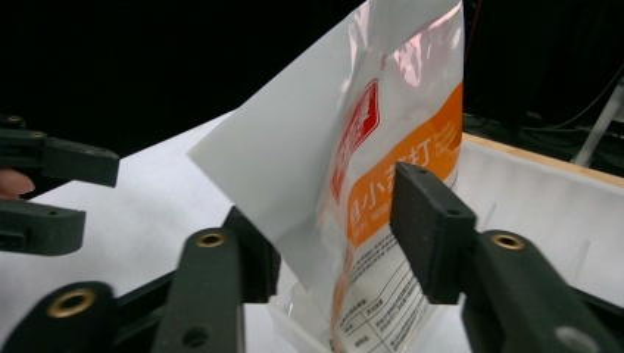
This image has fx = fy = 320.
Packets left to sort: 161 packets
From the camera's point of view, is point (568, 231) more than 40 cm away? no
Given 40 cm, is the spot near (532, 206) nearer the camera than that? yes
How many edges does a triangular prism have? A triangular prism has nine edges.
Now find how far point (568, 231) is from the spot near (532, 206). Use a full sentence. A straight line from the spot near (532, 206) to point (568, 231) would be 2.1 cm long.
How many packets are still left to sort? There are 161 packets left to sort.
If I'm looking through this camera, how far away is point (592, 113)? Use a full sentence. The estimated depth of point (592, 113) from the camera is 147.9 cm.
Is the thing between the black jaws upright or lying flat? Roughly upright
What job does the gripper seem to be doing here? Handling a packaged item
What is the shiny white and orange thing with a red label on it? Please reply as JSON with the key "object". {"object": "plastic packet"}
